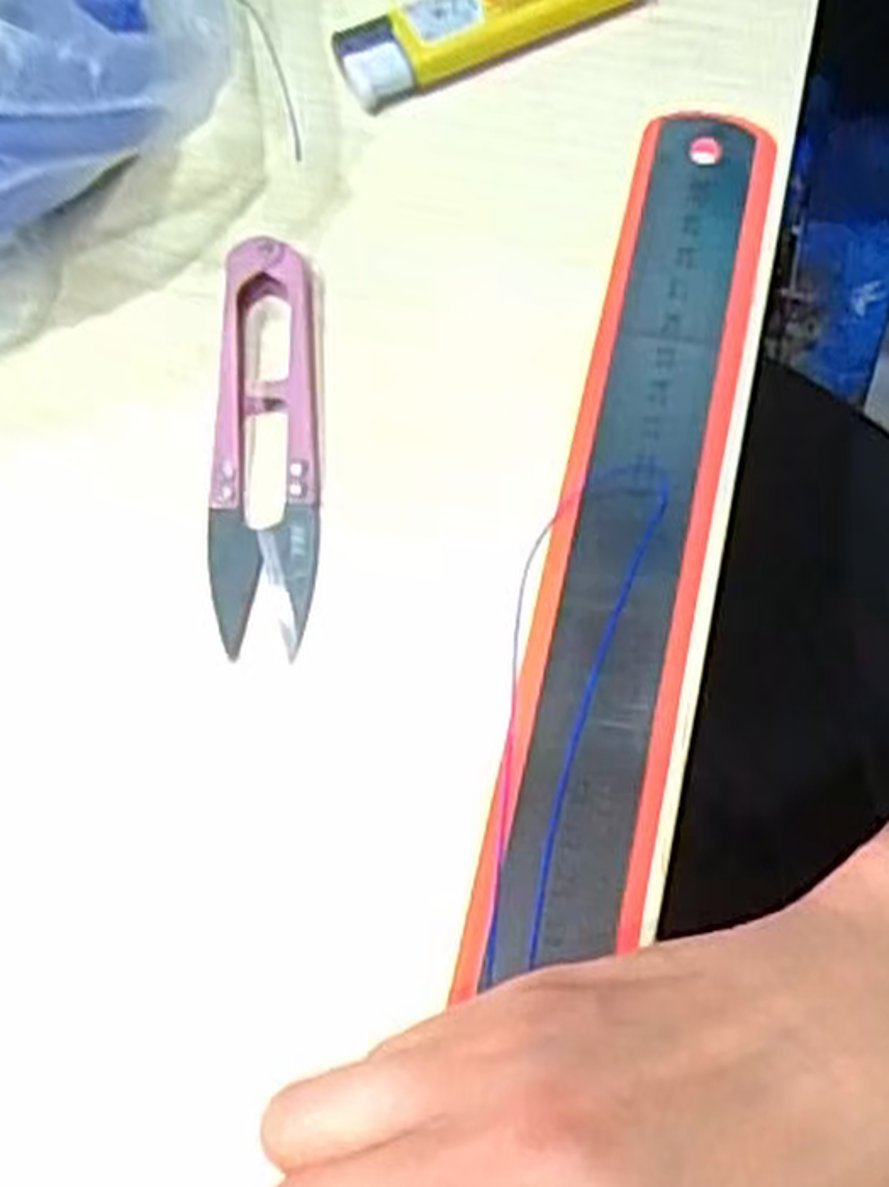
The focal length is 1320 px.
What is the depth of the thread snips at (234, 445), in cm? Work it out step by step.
Edge pixels: (288, 244), (288, 658)
True size: about 9.4 cm
Size in pixels = 658 - 244 = 414 px
Depth = focal length * true size / size in pixels = 1320 * 9.4 / 414 = 30.0 cm
